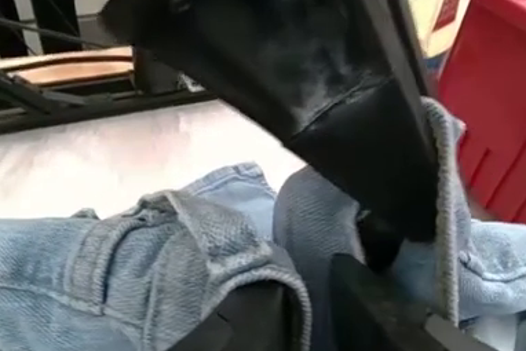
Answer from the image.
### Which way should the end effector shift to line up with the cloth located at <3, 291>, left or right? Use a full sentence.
Measured against the claw, the cloth located at <3, 291> lies left.

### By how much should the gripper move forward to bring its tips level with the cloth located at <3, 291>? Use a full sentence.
The cloth located at <3, 291> lies ahead of the gripper tips, along the gripper axis, by 0.7 centimetres.

